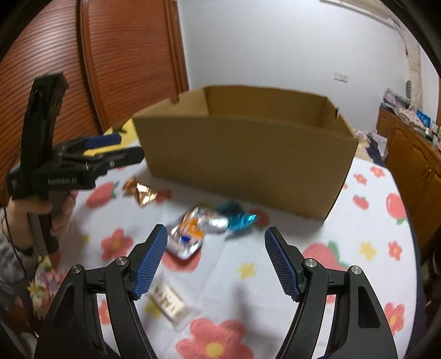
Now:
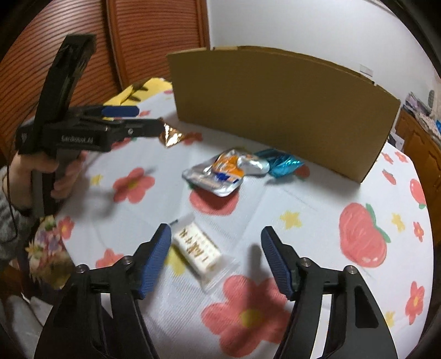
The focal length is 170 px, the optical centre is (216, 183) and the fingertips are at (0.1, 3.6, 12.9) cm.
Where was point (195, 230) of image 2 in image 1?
[164, 287]
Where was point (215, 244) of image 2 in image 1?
[180, 297]
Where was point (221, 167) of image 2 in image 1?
[184, 230]
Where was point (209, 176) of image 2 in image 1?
[175, 237]
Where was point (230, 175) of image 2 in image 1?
[191, 237]
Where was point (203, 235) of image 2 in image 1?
[171, 291]
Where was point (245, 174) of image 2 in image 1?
[206, 233]
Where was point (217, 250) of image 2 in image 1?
[181, 302]
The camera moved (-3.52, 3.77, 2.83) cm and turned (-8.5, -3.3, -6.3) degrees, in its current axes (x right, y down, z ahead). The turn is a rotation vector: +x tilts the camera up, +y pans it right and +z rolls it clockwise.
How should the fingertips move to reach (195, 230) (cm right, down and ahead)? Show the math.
In image 1: (164, 287)
Lens distortion: too large to triangulate
Depth ≈ 12.5 cm
Right of the camera ≈ -1.6 cm
Down from the camera ≈ 3.6 cm
From the fingertips = (right, down, depth) - fingertips = (-1.6, 3.6, 12.5) - (0.1, 3.6, 12.9) = (-1.7, 0.0, -0.4) cm
Is that point where the fingertips would close? yes
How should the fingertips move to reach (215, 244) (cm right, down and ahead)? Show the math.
In image 1: (180, 297)
Lens distortion: too large to triangulate
Depth ≈ 13.0 cm
Right of the camera ≈ 0.0 cm
Down from the camera ≈ 4.9 cm
From the fingertips = (right, down, depth) - fingertips = (0.0, 4.9, 13.0) - (0.1, 3.6, 12.9) = (-0.1, 1.3, 0.1) cm
Is that point where the fingertips would close? maybe
